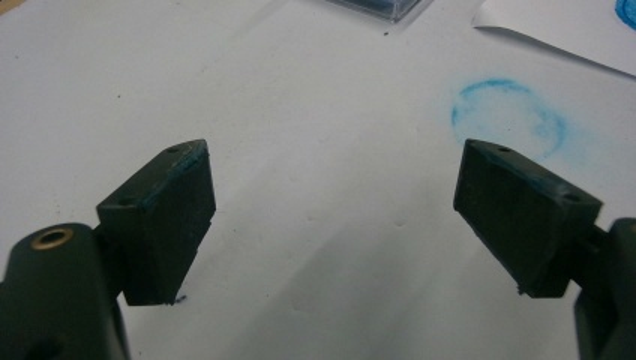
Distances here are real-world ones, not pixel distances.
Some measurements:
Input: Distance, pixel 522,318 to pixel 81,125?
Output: ~9.4 inches
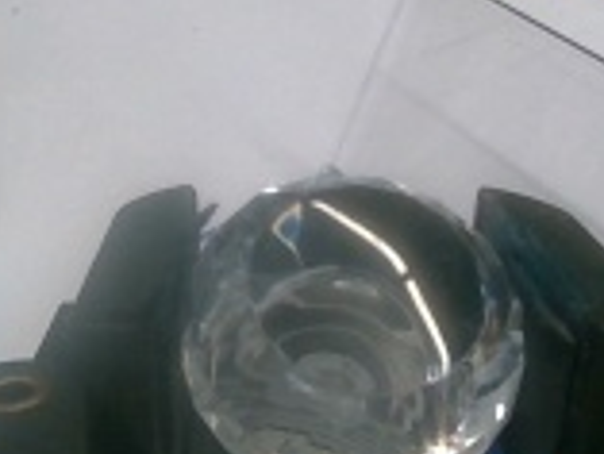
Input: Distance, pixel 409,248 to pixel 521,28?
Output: ~7.6 inches
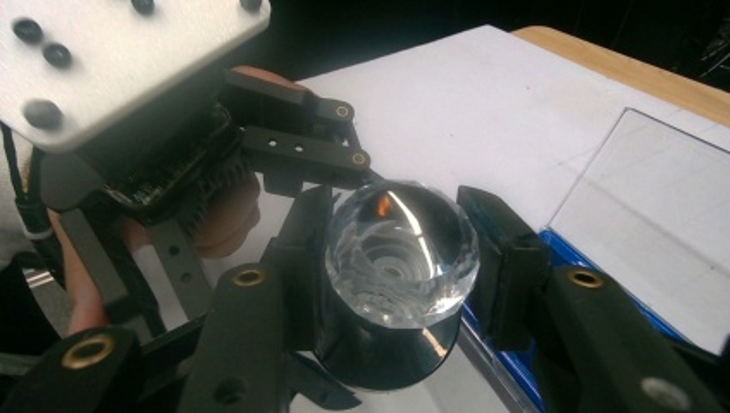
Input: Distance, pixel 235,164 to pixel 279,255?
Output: ~3.0 inches
